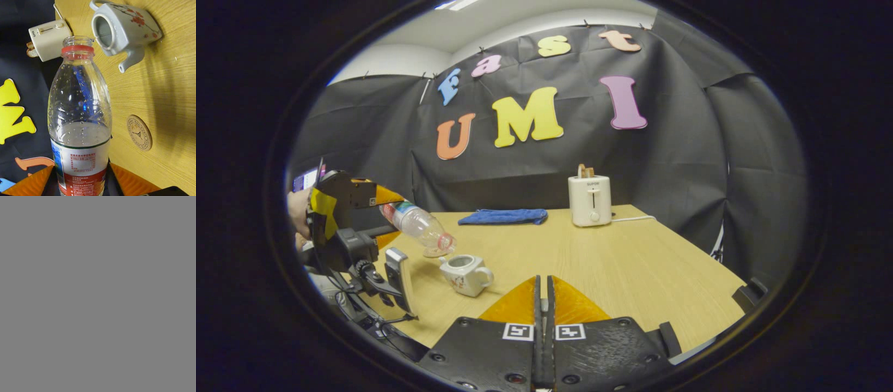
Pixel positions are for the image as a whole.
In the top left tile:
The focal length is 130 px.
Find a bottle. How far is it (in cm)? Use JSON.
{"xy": [79, 125], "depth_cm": 9.6}
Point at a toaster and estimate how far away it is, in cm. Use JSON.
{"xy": [49, 38], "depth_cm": 38.2}
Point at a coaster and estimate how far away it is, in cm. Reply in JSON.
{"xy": [139, 132], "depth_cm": 31.6}
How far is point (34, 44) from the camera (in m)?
0.383
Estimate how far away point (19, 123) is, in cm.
64.7
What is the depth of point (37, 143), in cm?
68.8
